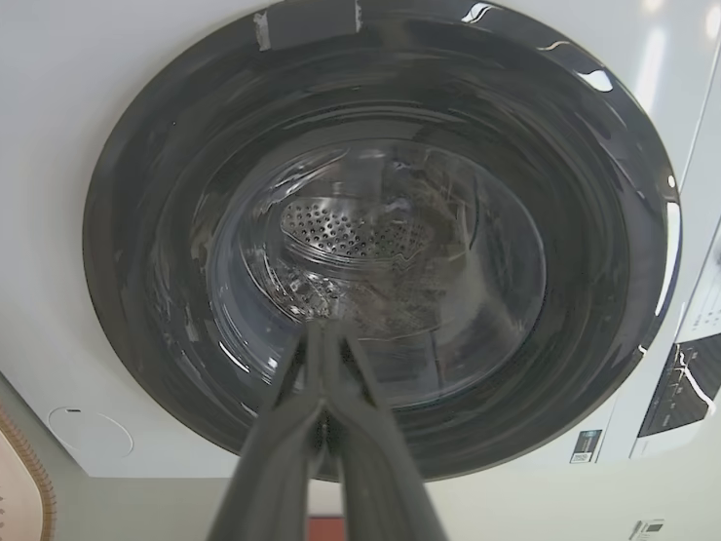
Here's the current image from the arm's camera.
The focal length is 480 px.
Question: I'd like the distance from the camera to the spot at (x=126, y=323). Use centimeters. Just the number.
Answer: 42.2

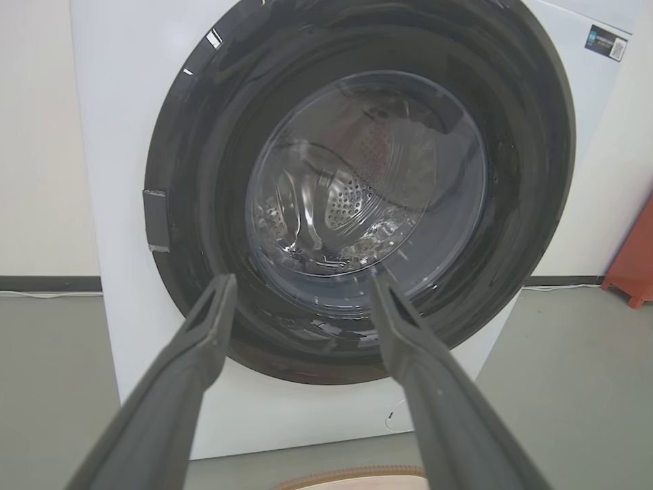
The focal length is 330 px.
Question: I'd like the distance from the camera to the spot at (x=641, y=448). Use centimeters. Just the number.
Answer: 67.8

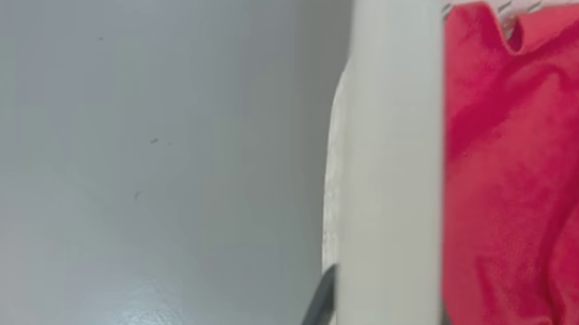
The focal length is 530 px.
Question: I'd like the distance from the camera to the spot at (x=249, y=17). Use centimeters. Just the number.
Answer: 22.6

